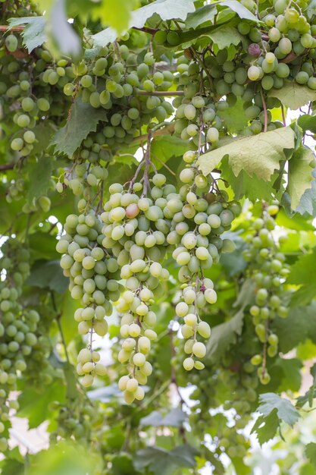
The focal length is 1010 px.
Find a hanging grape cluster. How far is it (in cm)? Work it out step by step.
Pixel: (266, 285)
Edge pixels: (266, 208), (267, 382)
Span in pixels = √((267 - 266)² + (382 - 208)²) = 174 px
True span ≈ 28.0 cm
Distance = focal length · true span / span in pixels = 1010 · 28.0 / 174 = 162.5 cm
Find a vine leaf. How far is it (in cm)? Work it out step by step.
Pixel: (251, 153)
Edge pixels: (198, 166), (294, 143)
Span in pixels = √((294 - 198)² + (166 - 143)²) = 99 px
True span ≈ 10.7 cm
Distance = focal length · true span / span in pixels = 1010 · 10.7 / 99 = 109.2 cm
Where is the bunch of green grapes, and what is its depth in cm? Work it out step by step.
Pixel: (137, 267)
Edge pixels: (130, 401), (146, 162)
Span in pixels = √((146 - 130)² + (401 - 162)²) = 240 px
True span ≈ 26.2 cm
Distance = focal length · true span / span in pixels = 1010 · 26.2 / 240 = 110.3 cm
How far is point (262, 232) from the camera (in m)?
1.618
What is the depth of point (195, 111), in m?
1.160
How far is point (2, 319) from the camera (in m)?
1.507
